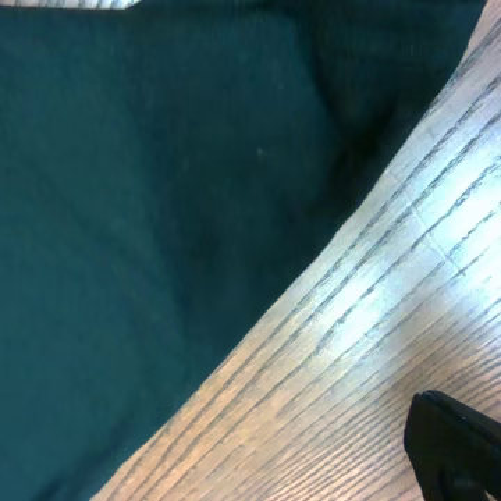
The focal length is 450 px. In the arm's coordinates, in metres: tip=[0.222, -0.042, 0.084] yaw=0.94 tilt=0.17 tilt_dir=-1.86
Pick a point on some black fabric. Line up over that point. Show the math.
Black fabric: at (59, 183)
Spot straight below the gripper: (234, 229)
Gap right in the image ≈ -0.072 m
Gap up in the image ≈ 0.014 m
Image right, in the arm's axes = (cos(yaw), sin(yaw)) = (cos(0.94), sin(0.94)) = (0.590, 0.808)
Image up, in the arm's axes = (-sin(yaw), cos(yaw)) = (-0.808, 0.590)
Move = gap right × image right + gap up × image up = -0.072 × (0.590, 0.808) + 0.014 × (-0.808, 0.590) = (-0.054, -0.050) m
New position = tip + move = (0.222, -0.042) + (-0.054, -0.050) = (0.168, -0.092) m
Length of the move = √((-0.054)² + (-0.050)²) = 0.074 m
Lined up to begin with (within 0.02 m)? 0.074 ≥ 0.02, so no
